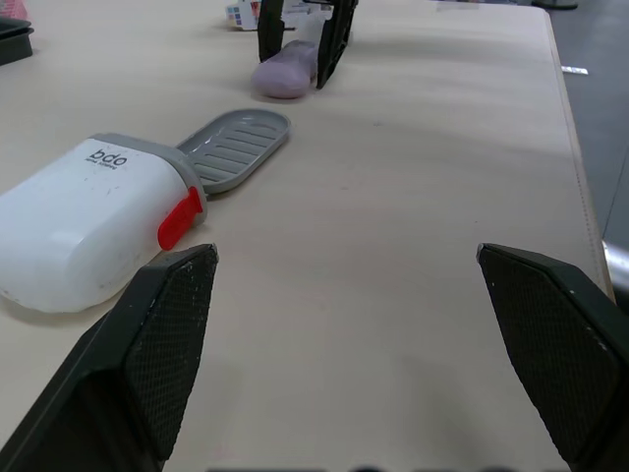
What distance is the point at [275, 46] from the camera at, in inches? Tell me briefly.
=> The range from the camera to the point at [275, 46] is 13.0 inches.
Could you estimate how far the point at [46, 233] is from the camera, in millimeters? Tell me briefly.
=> Along the camera's viewing axis, the point at [46, 233] is 152 millimeters out.
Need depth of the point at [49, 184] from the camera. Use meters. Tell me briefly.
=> Seen from the camera, the point at [49, 184] lies at a depth of 0.174 meters.
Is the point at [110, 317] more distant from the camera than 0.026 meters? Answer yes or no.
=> yes
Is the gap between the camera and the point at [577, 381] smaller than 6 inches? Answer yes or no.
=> yes
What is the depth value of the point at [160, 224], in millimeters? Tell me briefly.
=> Along the camera's viewing axis, the point at [160, 224] is 181 millimeters out.
